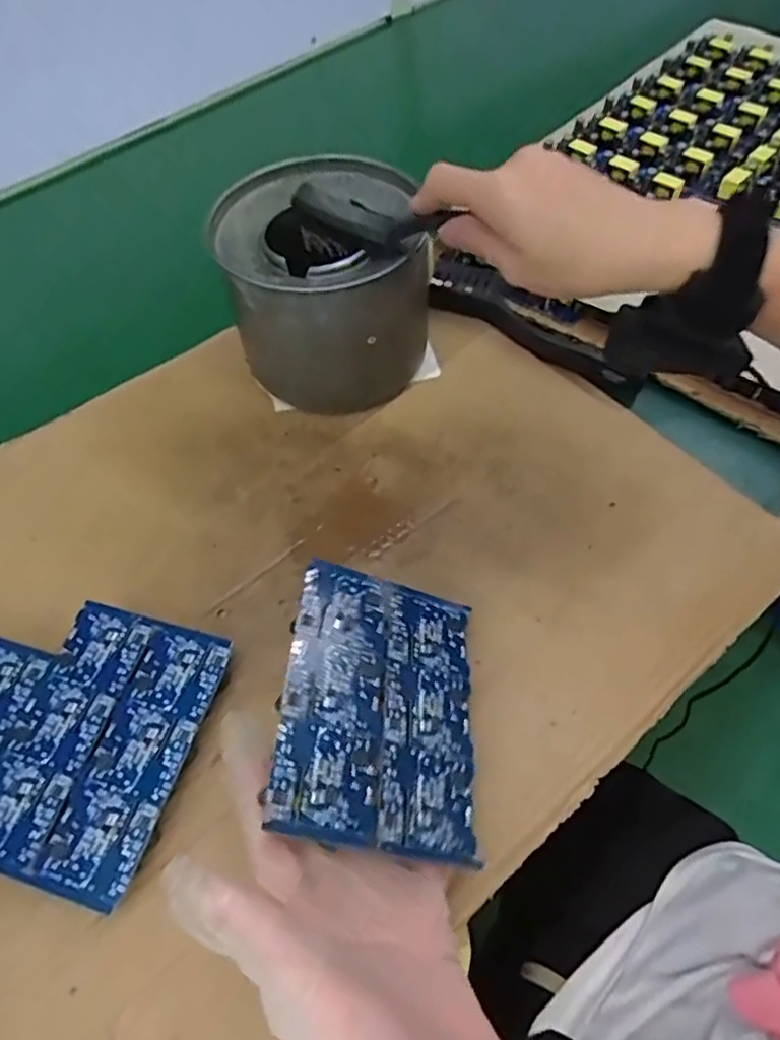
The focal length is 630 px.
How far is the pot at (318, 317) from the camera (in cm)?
44.1
